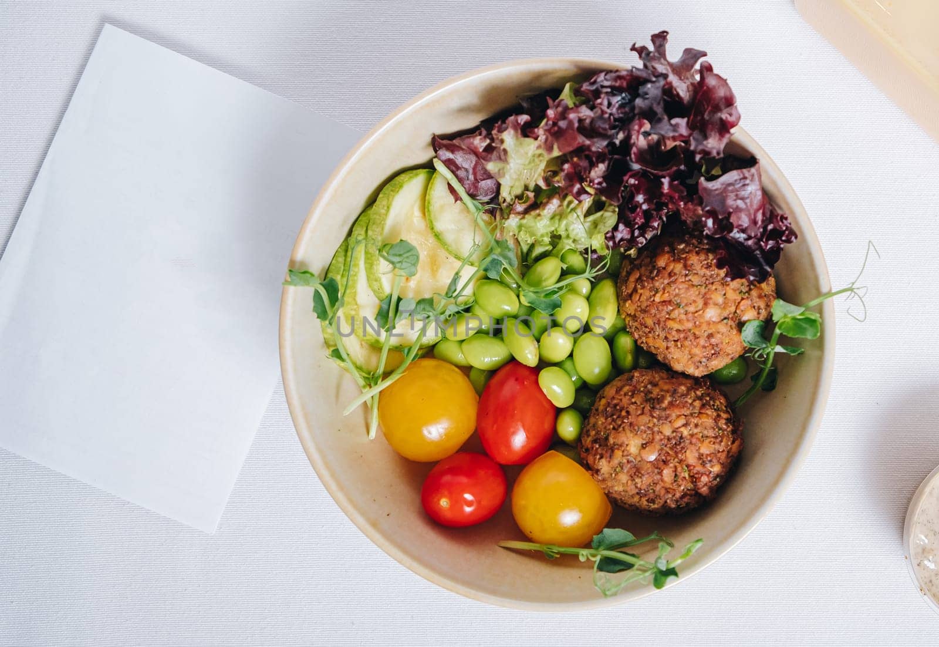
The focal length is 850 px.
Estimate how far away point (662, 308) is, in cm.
26.2
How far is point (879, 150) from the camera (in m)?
0.317
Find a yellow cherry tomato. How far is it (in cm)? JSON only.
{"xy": [428, 410], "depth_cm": 28.3}
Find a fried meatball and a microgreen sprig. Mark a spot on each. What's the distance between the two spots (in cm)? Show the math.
Fried meatball: at (660, 441), depth ≈ 26.3 cm
Microgreen sprig: at (619, 558), depth ≈ 25.6 cm
Offset across the image ≈ 3.7 cm
Depth offset = 26.3 − 25.6 = 0.7 cm
Distance = √(offset across the image² + depth offset²) = √(3.7² + 0.7²) = 3.8 cm
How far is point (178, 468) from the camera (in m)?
0.321
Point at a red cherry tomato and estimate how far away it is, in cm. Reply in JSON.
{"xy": [514, 416], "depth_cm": 28.2}
